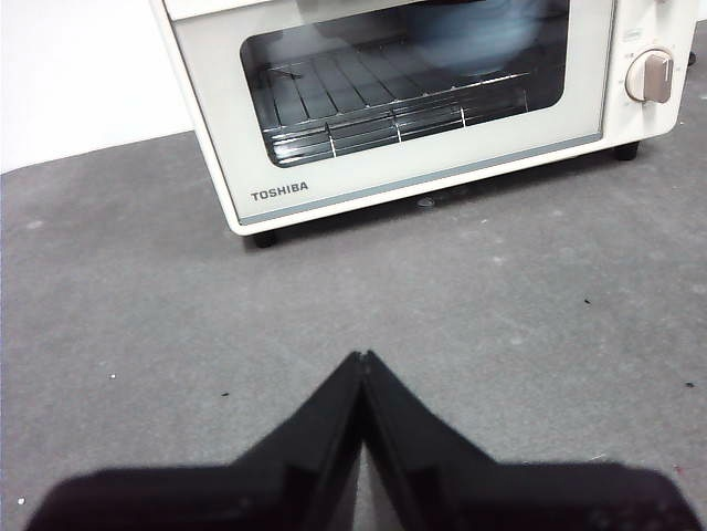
Input: Please say distance from gripper finger tip until the oven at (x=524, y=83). In meters, please. Use a full sentence.
Output: The gap from the gripper tips to the oven is around 0.307 m.
